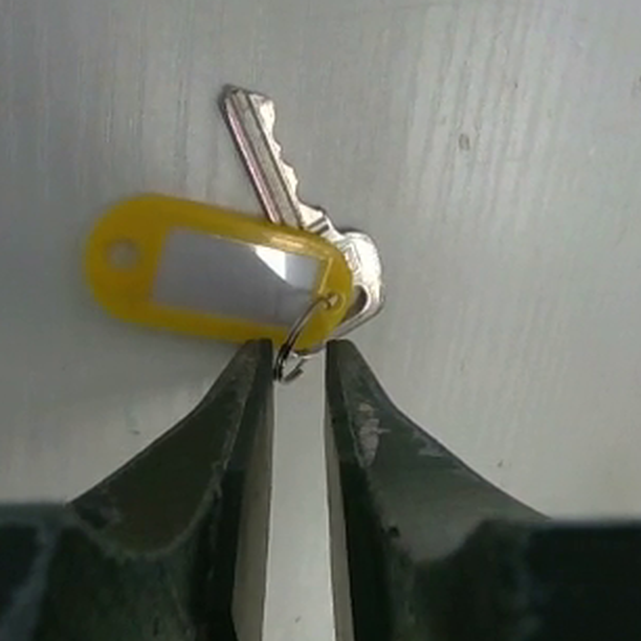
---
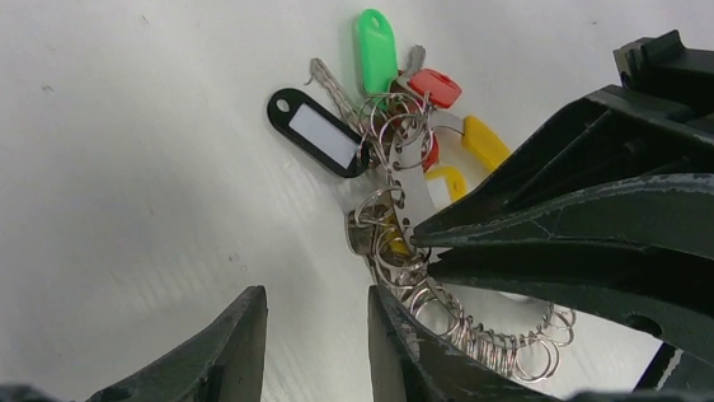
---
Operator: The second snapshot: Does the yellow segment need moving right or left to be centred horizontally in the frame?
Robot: Left.
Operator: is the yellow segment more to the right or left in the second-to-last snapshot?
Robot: Left.
